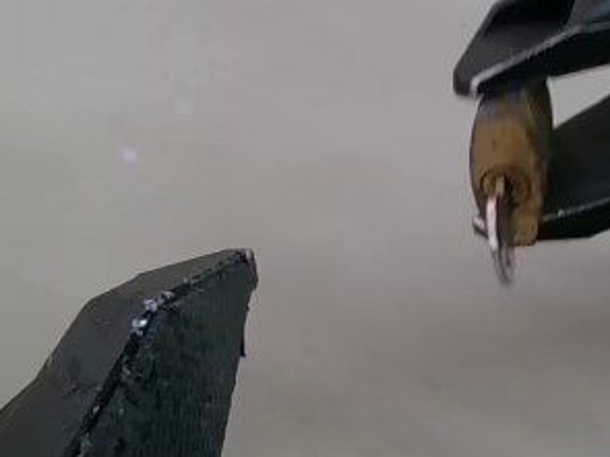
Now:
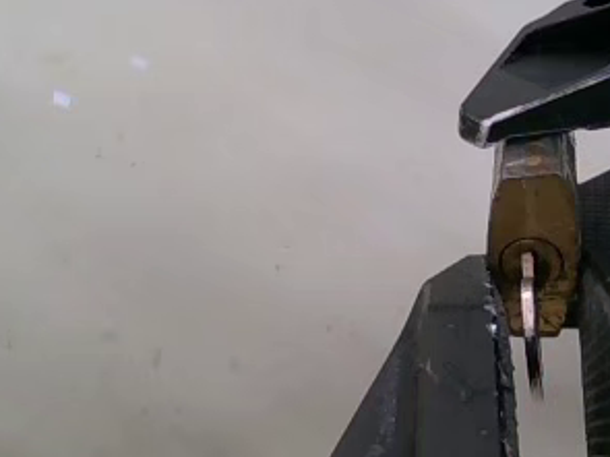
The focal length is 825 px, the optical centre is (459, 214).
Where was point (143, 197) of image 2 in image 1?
[217, 222]
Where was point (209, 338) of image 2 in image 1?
[291, 327]
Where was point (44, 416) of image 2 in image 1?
hidden
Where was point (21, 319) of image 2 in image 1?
hidden
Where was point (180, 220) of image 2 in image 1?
[250, 235]
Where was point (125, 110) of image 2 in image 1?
[187, 151]
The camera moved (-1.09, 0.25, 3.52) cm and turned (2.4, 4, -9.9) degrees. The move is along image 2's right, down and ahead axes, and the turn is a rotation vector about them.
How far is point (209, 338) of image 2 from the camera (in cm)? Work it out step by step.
In image 1: (291, 327)
Lens distortion: small
Without the rotation = (291, 327) rotated by (-2.4, -4, 9.9) degrees = (209, 328)
Parallax in y = 328 - 338 = -10 px
Pixels from centre = 328 - 214 = 114 px
Depth = (focal length * move down - pixels from centre * move ahead) / parallax = (825 * 0.25 - 114 * 3.52) / (-10) = (206.25 - 401.28) / (-10) = -195.03 / (-10) = 19.5 cm
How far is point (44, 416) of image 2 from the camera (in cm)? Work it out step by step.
In image 1: hidden, so can't triangulate
Estimated depth: about 15.2 cm
